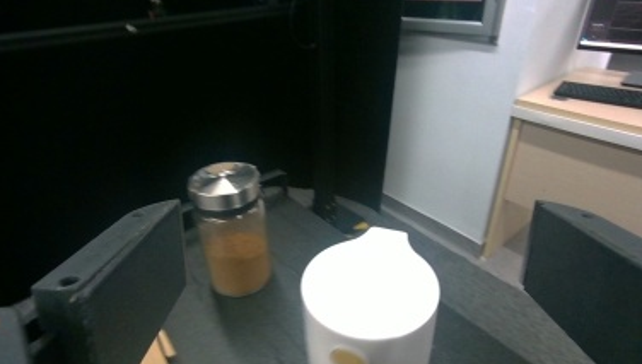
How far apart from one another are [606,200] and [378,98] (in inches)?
34.23

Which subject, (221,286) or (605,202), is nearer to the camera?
(221,286)

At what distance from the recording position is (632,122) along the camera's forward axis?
1135 millimetres

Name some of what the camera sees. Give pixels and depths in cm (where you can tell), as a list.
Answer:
- metal-lidded jar (231, 233): 48.9 cm
- white-capped jar (369, 318)
- keyboard (617, 96): 128.1 cm

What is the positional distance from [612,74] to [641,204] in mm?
658

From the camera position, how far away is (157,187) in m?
1.272

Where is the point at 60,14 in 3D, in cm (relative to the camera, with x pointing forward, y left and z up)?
(105.5, 73.9, 47.5)

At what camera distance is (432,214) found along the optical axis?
1.885 meters

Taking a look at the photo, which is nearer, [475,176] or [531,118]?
[531,118]

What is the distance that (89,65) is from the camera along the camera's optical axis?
1070mm

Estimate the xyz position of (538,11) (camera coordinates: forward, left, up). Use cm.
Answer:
(128.4, -75.1, 58.9)

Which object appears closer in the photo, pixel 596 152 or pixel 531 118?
pixel 596 152

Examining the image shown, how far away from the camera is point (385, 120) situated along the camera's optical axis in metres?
1.454

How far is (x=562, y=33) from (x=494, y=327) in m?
1.407

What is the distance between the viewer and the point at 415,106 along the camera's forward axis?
1.740 metres

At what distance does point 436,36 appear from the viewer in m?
1.551

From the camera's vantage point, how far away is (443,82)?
5.239 feet

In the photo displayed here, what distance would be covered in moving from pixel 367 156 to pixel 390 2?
0.575m
